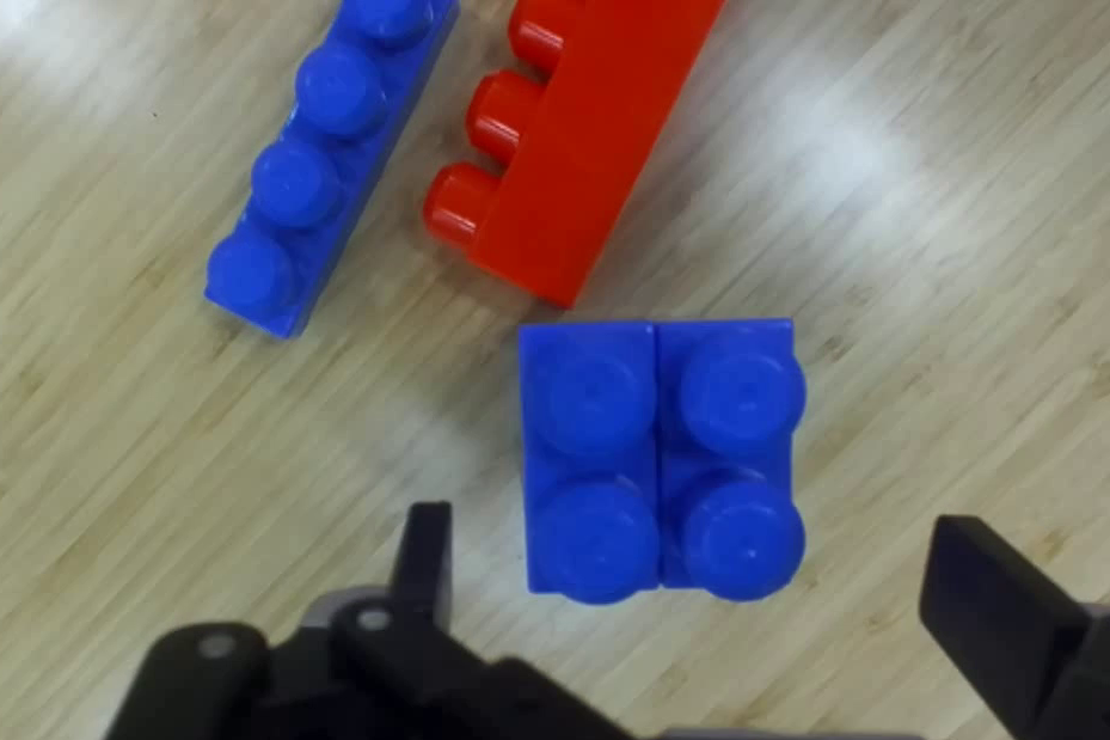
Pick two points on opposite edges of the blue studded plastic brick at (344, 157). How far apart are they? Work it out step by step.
Actual size ≈ 3.2 cm
Opposite edges: (285, 128), (380, 175)
Apparent size = √((380 − 285)² + (175 − 128)²) = 106 px
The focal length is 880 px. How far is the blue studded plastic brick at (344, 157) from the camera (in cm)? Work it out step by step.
Distance = focal length × actual size ÷ apparent size = 880 × 3.2 ÷ 106 = 26.6 cm
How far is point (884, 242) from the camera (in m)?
0.314
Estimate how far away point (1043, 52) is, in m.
0.306
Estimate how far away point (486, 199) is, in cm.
28.0
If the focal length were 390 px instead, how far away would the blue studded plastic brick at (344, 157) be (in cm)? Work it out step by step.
Distance = focal length × actual size ÷ apparent size = 390 × 3.2 ÷ 106 = 11.8 cm
